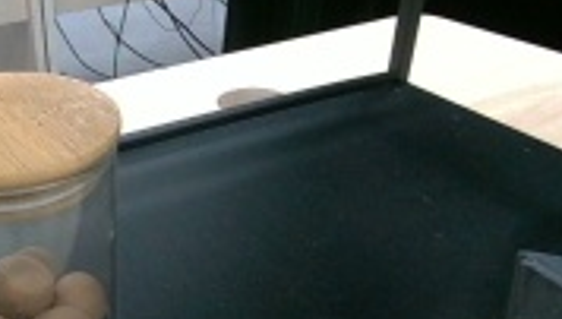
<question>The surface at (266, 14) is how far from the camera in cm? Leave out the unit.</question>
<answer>151.2</answer>
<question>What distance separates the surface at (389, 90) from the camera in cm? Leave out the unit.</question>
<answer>45.0</answer>
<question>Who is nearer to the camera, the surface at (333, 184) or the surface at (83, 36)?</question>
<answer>surface at (333, 184)</answer>
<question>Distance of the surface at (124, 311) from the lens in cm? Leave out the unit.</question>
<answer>24.8</answer>
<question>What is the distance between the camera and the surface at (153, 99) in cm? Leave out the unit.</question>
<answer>44.7</answer>
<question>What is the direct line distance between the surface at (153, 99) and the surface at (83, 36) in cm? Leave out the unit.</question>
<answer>195.1</answer>
